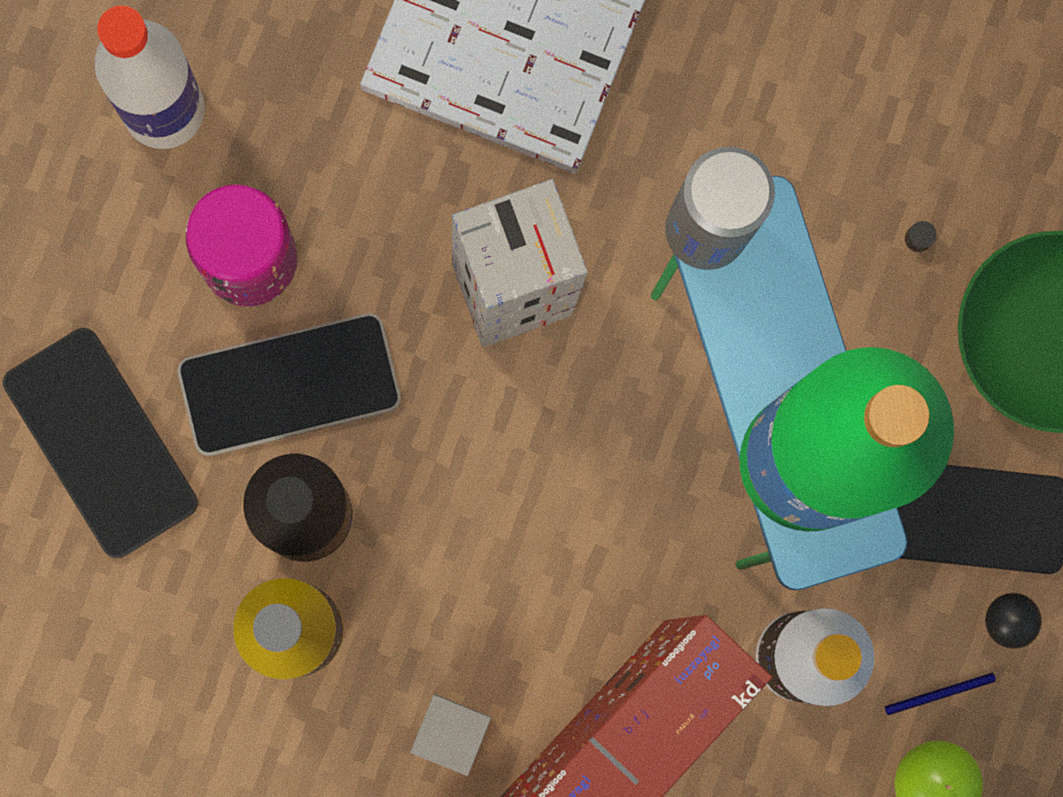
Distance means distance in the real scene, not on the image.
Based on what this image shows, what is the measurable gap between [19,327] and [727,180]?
597mm

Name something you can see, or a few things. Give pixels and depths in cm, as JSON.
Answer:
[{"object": "phone", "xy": [289, 384], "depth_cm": 176.3}, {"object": "bottle", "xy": [287, 629], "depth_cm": 154.8}]

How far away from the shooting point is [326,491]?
162.9 cm

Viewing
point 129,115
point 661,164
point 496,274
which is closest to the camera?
point 496,274

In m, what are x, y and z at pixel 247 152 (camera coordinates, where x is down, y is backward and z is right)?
(-0.179, -1.788, -0.206)

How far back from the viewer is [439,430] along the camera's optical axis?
1772mm

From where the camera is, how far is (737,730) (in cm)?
175.7

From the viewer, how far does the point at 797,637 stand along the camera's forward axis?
163.1 centimetres

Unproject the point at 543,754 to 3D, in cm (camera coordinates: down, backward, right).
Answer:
(24.8, -171.9, 0.8)

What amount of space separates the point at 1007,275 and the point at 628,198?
28.0 cm

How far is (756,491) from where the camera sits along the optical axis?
1501mm

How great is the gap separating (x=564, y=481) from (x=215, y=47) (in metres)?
0.41

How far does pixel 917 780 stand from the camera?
170.7cm

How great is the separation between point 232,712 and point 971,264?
624 millimetres

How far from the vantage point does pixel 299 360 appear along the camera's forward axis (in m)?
1.76

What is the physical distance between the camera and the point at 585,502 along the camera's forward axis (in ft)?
5.81

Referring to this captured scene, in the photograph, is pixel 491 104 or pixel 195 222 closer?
pixel 195 222

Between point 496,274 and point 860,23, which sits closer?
point 496,274
